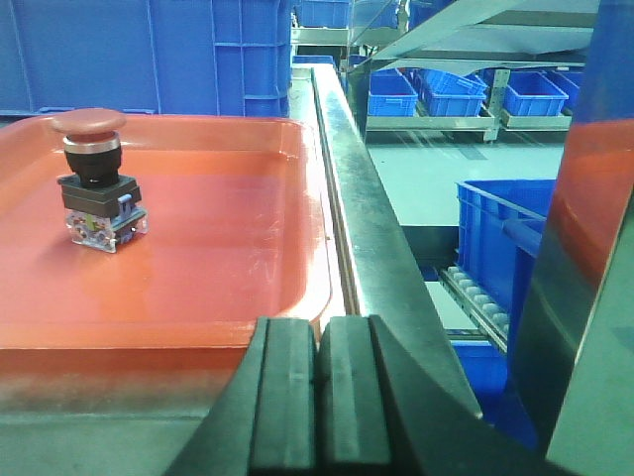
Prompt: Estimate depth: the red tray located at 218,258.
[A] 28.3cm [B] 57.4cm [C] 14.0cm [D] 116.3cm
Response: [A] 28.3cm

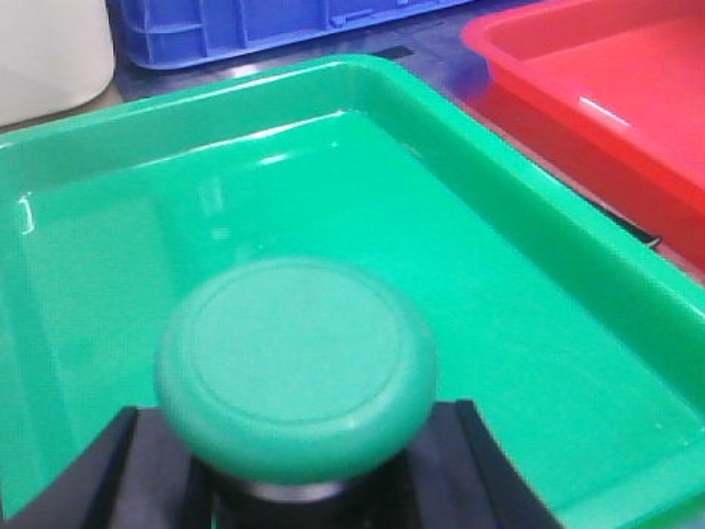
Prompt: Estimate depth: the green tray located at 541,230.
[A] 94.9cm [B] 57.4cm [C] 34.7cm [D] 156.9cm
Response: [C] 34.7cm

